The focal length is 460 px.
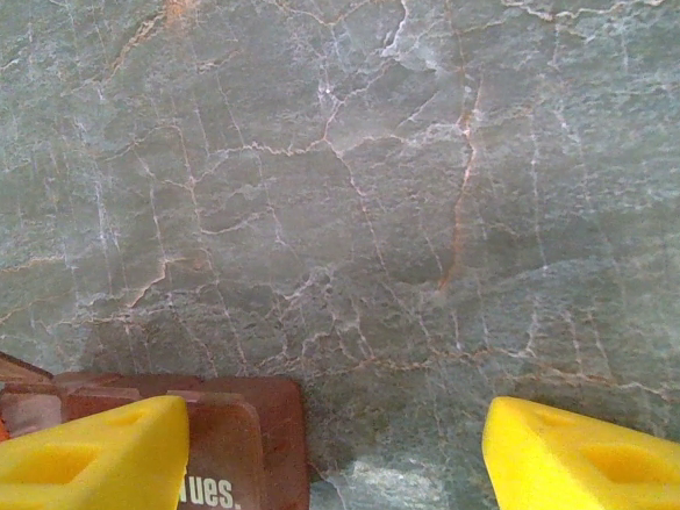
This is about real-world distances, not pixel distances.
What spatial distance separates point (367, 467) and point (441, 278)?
0.155 ft

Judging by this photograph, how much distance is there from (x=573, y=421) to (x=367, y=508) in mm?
53

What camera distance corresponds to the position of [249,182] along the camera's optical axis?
0.12 meters

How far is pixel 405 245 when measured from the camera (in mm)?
100

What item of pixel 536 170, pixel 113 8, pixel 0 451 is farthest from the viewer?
pixel 113 8

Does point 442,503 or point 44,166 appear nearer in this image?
point 442,503

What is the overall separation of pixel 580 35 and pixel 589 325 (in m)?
0.06

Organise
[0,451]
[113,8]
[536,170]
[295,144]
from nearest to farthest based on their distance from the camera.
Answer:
[0,451]
[536,170]
[295,144]
[113,8]

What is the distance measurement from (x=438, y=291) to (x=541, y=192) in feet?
0.09

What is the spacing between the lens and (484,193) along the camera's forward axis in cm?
9.3

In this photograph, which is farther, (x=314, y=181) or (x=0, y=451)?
(x=314, y=181)

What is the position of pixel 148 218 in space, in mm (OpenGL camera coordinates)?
(-54, 10, -128)

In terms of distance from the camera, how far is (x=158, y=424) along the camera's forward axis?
0.08 meters

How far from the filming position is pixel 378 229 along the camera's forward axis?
0.335 ft

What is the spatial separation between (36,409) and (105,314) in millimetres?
31

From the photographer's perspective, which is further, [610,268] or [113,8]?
[113,8]

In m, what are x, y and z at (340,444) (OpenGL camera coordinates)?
(0.000, -0.045, -0.108)

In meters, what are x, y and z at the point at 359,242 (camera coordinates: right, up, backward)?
(0.004, 0.003, -0.104)

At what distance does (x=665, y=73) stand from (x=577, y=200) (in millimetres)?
26

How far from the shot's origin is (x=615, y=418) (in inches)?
3.37

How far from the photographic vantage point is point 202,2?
118 millimetres

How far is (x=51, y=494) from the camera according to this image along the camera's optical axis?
58 mm

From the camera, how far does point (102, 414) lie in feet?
0.26
